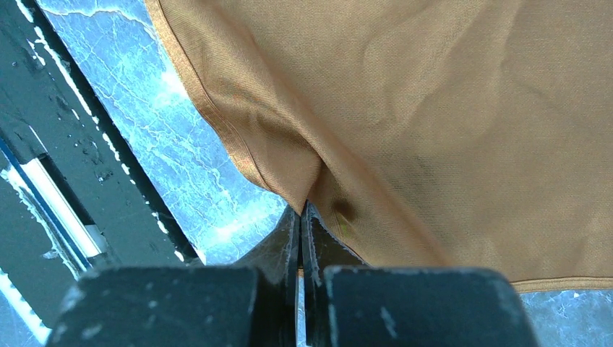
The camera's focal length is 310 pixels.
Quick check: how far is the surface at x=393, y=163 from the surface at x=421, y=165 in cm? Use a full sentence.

The surface at x=393, y=163 and the surface at x=421, y=165 sit about 1.5 cm from each other.

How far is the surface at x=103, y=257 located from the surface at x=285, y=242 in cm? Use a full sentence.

The direct distance between the surface at x=103, y=257 and the surface at x=285, y=242 works out to 16.6 cm.

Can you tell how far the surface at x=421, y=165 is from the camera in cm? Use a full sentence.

Looking through the camera, the surface at x=421, y=165 is about 17.2 cm away.

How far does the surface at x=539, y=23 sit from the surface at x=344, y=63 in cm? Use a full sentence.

The surface at x=539, y=23 lies at a distance from the surface at x=344, y=63 of about 9.8 cm.

